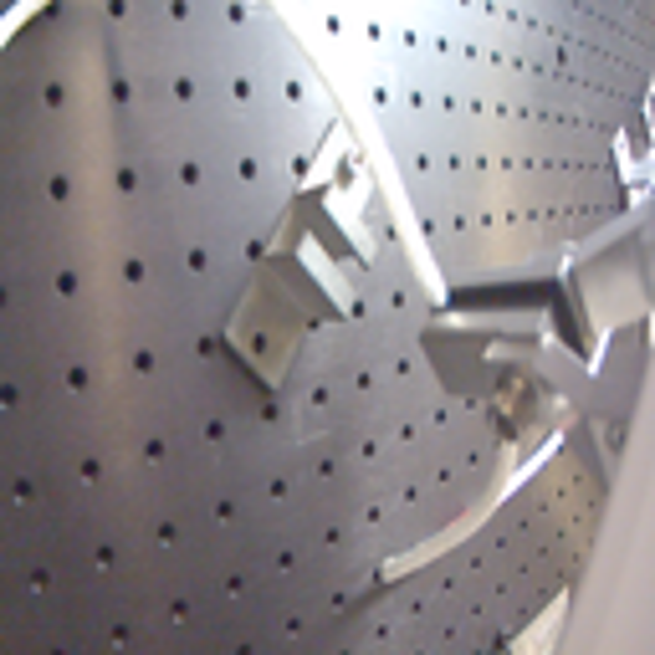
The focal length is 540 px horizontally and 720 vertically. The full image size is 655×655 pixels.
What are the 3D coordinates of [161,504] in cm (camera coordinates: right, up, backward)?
(-6.3, -4.8, -18.8)

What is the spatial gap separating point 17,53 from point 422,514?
0.239m

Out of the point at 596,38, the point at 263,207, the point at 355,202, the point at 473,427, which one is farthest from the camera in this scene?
the point at 596,38

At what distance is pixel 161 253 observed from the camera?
18.7 cm

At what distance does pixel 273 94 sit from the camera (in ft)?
0.697

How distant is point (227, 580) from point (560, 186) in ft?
0.939

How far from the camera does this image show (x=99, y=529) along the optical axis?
17.4 cm

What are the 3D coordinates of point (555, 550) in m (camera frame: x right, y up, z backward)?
(0.162, -0.120, -0.357)

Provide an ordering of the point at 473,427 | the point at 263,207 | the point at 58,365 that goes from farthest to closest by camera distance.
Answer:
the point at 473,427
the point at 263,207
the point at 58,365

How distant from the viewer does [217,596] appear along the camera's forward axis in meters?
0.203

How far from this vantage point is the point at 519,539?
1.073 feet

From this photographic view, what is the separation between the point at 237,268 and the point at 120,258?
4.7cm

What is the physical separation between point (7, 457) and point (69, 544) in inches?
1.25

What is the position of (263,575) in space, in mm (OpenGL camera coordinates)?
(-29, -77, -215)

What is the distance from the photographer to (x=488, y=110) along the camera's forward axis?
296 mm

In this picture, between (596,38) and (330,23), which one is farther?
(596,38)

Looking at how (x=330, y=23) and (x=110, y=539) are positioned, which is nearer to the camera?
(x=110, y=539)

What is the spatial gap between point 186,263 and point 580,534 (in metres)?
0.341

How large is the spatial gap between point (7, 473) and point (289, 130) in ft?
0.483

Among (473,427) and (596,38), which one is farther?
(596,38)

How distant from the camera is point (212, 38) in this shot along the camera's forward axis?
195 millimetres

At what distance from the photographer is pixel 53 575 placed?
0.164m

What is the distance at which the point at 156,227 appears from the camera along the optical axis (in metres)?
0.186
